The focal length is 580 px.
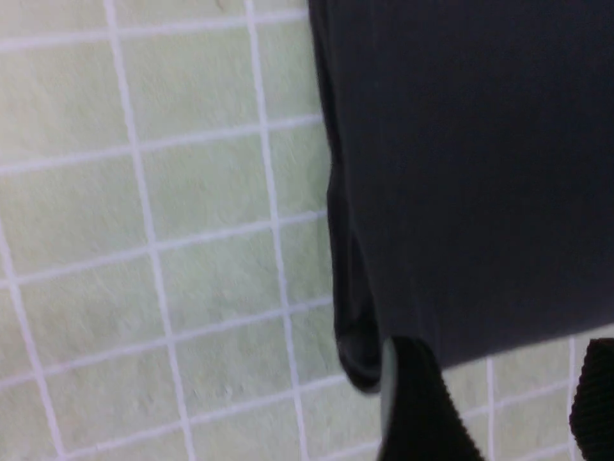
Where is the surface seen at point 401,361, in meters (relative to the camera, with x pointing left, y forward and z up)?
(-0.017, 0.104, -0.023)

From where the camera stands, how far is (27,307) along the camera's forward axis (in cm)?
20.1

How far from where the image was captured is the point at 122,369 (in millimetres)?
219

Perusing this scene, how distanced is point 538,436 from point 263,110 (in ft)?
0.73

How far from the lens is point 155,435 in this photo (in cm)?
23.1

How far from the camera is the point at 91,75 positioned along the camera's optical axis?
0.625 feet

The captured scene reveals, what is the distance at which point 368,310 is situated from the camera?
0.24 m

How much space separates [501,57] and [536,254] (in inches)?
3.40

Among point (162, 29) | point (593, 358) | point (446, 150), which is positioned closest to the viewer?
point (593, 358)

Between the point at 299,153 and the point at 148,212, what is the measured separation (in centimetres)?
6.1

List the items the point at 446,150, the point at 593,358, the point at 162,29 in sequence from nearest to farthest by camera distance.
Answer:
the point at 593,358 → the point at 162,29 → the point at 446,150

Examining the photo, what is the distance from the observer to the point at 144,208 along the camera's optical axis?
20.7 centimetres

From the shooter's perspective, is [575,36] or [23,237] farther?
[575,36]

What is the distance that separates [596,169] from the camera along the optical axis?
0.25 meters

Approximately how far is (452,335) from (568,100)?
4.27 inches

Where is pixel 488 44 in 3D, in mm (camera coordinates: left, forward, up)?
(-69, 224, 71)

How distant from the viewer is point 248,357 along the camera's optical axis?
9.31 inches

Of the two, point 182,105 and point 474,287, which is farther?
point 474,287

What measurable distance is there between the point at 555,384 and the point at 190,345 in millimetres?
190

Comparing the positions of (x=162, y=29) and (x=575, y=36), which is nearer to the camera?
(x=162, y=29)

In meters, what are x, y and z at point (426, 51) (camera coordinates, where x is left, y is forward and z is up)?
(-0.045, 0.221, 0.067)

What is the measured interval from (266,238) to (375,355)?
0.07m

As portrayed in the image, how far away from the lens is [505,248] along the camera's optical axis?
250 mm
